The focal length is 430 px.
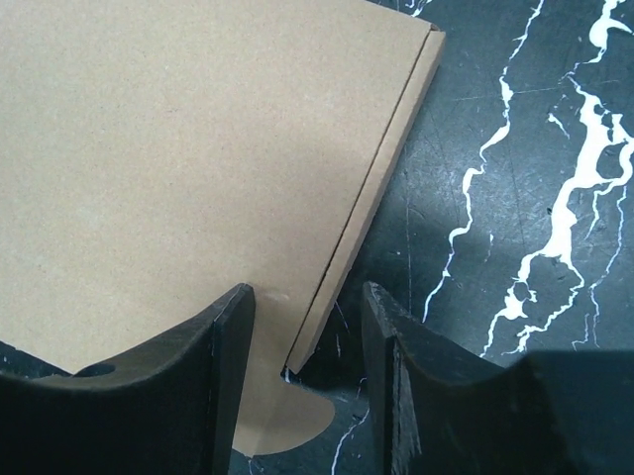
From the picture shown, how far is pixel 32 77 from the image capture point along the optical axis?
0.16 m

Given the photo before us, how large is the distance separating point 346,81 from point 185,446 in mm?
121

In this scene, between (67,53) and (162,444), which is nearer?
(162,444)

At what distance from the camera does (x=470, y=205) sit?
170 mm

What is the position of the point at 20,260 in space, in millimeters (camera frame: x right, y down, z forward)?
(-112, 9, 164)

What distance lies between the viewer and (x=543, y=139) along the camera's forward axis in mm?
162

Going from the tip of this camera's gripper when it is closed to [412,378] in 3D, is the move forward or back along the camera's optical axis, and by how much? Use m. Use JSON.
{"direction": "back", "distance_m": 0.082}

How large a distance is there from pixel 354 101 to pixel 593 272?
111mm

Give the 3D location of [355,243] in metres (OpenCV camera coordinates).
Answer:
(0.013, 0.002, 0.151)

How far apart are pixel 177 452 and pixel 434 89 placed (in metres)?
0.15

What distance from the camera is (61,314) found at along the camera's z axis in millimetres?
163

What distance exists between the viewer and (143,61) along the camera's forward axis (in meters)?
0.16

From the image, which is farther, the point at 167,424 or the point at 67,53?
the point at 67,53

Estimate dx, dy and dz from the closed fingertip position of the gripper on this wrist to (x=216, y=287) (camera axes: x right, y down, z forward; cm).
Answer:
(-3.2, -0.1, 0.7)

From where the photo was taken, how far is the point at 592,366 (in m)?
0.03

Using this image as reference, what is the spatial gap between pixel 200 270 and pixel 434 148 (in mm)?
102

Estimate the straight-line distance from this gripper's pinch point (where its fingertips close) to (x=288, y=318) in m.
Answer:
0.01

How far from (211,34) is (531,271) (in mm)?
149

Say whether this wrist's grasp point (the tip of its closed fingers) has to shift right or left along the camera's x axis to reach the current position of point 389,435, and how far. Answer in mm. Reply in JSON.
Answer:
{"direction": "right", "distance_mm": 18}

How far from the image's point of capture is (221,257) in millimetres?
155

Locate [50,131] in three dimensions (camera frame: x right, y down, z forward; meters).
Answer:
(-0.100, -0.040, 0.162)

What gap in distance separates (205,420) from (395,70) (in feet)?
0.40

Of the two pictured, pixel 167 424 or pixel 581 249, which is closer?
pixel 167 424

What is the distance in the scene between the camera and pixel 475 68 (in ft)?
0.55

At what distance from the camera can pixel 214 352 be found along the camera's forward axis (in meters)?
0.09
